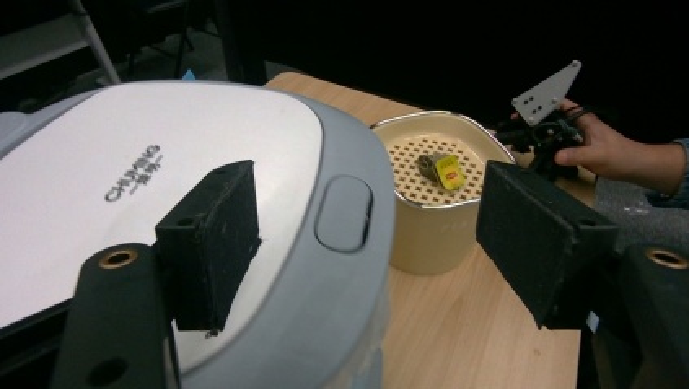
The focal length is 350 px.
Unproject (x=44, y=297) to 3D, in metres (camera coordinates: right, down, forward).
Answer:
(-0.102, 0.035, 0.119)

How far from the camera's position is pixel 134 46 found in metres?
2.091

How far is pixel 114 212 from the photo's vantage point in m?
0.142

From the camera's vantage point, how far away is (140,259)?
0.067 meters

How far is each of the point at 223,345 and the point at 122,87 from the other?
175 millimetres

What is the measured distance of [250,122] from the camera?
18.5 cm

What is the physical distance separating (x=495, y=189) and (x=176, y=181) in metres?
0.129

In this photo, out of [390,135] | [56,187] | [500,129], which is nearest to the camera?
[56,187]

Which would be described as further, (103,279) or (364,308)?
(364,308)

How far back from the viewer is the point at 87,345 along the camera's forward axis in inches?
1.96

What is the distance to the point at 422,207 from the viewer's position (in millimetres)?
317

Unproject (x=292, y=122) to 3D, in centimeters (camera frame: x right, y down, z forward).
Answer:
(-2.7, -3.8, 18.5)

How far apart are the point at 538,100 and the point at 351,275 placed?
41.4 cm

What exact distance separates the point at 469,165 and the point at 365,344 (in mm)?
308

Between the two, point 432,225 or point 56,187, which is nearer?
point 56,187

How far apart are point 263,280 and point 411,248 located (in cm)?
27.0

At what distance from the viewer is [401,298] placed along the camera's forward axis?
1.286 ft

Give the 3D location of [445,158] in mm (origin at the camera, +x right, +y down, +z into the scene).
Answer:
(102, -36, 358)

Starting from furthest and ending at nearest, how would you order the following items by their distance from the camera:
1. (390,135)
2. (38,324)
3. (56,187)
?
(390,135) > (56,187) > (38,324)

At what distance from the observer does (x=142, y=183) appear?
153mm

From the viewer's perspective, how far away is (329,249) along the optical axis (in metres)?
0.136

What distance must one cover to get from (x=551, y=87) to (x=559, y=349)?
11.83 inches

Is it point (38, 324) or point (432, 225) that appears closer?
point (38, 324)
